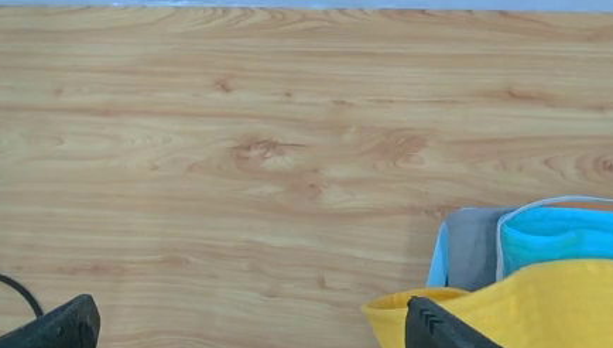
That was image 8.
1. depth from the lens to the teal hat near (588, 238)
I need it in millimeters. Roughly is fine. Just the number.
321
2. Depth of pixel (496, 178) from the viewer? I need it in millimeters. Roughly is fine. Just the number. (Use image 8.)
484
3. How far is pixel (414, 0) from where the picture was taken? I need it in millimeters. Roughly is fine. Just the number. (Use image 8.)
556
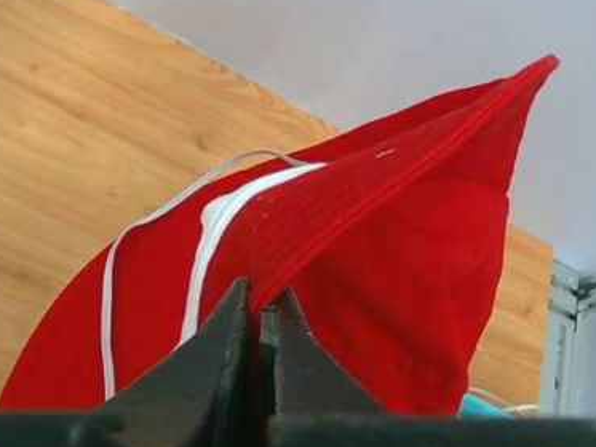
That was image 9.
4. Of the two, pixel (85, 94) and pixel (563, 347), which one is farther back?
pixel (563, 347)
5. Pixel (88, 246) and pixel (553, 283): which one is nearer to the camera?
pixel (88, 246)
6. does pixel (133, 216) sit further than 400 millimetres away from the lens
Yes.
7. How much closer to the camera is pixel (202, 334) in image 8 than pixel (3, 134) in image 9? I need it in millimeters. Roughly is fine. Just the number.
92
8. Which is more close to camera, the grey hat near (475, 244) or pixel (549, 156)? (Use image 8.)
grey hat near (475, 244)
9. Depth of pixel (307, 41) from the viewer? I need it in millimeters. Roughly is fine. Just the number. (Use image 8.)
553
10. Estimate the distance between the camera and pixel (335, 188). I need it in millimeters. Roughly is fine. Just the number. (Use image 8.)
485
